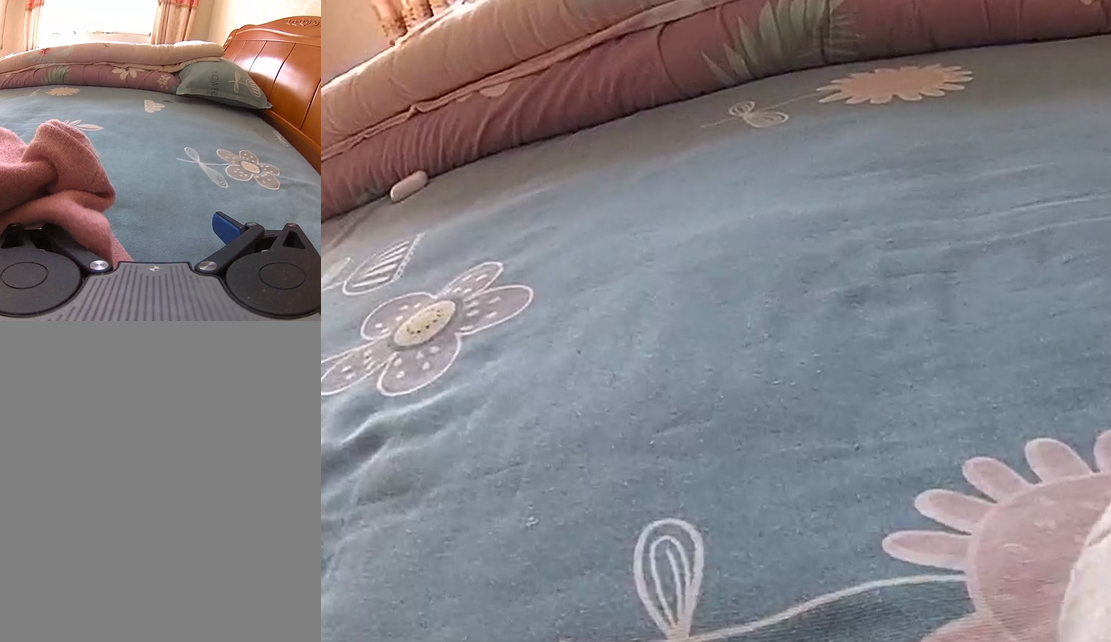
Prompt: What's the camera depth reading for pixel [529, 250]?
A. 61.3 centimetres
B. 31.9 centimetres
Response: A

Prompt: Checking: how far is pixel [581, 128] from my camera right now?
A. 21.8 centimetres
B. 35.5 centimetres
C. 57.8 centimetres
D. 94.0 centimetres
Response: D

Prompt: Camera distance of the blue flowered bed sheet @ [685, 366]?
A. 27.7 centimetres
B. 39.6 centimetres
Response: B

Prompt: Depth order question: does pixel [1052, 488] come after pixel [420, 304] going away from the camera?
A. Yes
B. No
Response: B

Prompt: Of pixel [1090, 496] and pixel [856, 54], which one is farther from the camera?
A. pixel [856, 54]
B. pixel [1090, 496]
Response: A

Prompt: Is pixel [742, 296] in excess of 23 centimetres from the lens?
A. No
B. Yes
Response: B

Prompt: Can you estimate how far the blue flowered bed sheet @ [685, 366] is from pixel [529, 250]?
A. 14.1 centimetres
B. 26.5 centimetres
C. 7.5 centimetres
Response: B

Prompt: How long would a straight line from pixel [581, 128] to pixel [1052, 488] be?
A. 38.1 centimetres
B. 79.1 centimetres
Response: B

